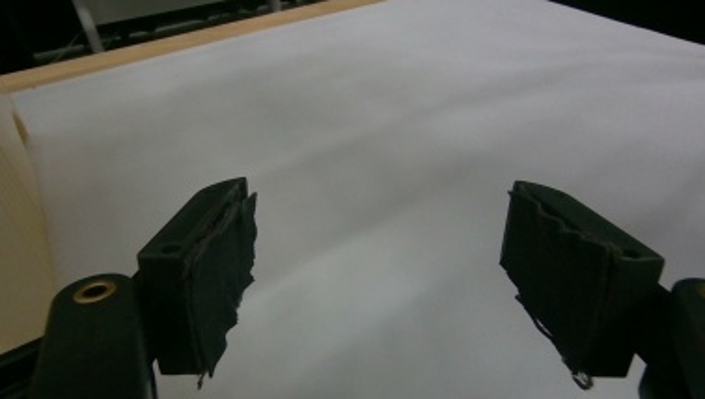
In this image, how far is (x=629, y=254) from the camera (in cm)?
7.0

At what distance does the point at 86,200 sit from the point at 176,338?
234mm

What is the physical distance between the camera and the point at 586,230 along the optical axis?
7.7cm

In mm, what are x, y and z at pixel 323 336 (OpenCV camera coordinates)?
(-14, 65, 192)

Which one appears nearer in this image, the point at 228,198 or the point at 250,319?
the point at 228,198

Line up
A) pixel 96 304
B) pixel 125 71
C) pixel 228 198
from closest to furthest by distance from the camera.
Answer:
pixel 96 304 < pixel 228 198 < pixel 125 71

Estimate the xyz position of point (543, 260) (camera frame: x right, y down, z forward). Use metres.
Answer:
(0.040, 0.013, 0.086)

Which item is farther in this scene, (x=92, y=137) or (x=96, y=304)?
(x=92, y=137)

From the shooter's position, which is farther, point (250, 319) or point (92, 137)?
point (92, 137)

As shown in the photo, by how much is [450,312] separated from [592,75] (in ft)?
1.064

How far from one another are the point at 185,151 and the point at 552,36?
0.428m

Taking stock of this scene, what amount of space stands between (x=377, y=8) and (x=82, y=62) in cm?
35.5

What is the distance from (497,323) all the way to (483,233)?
2.33 inches

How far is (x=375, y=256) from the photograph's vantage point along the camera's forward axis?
22.9 cm

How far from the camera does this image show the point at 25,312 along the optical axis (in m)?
0.162

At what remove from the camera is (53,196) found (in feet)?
0.848

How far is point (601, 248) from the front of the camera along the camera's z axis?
71 mm

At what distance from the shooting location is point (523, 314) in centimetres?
20.4

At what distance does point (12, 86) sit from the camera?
365 millimetres

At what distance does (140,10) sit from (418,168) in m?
1.788

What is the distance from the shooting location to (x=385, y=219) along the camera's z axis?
0.250m

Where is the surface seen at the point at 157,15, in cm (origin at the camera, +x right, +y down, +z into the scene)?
(-87.2, -82.1, 176.5)

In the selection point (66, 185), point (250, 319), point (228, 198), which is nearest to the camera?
point (228, 198)
